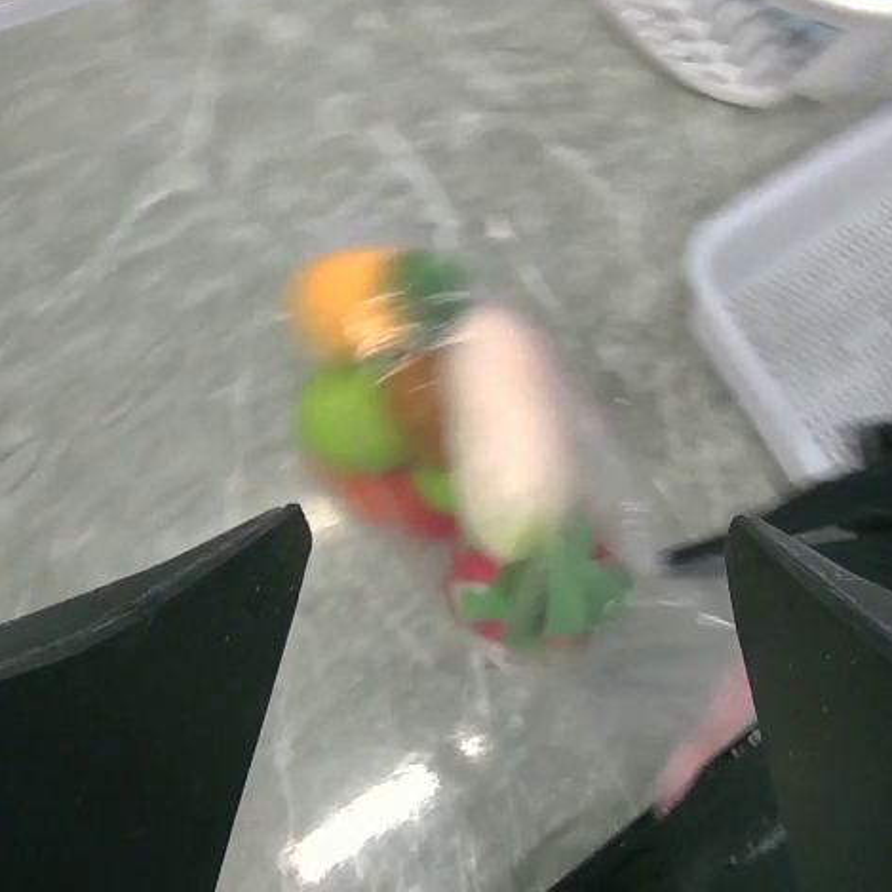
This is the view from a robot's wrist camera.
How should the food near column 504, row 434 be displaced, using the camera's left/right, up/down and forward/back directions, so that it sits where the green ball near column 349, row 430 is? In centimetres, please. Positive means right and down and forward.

-8.5, -0.2, 5.0

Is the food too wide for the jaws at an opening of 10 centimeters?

No

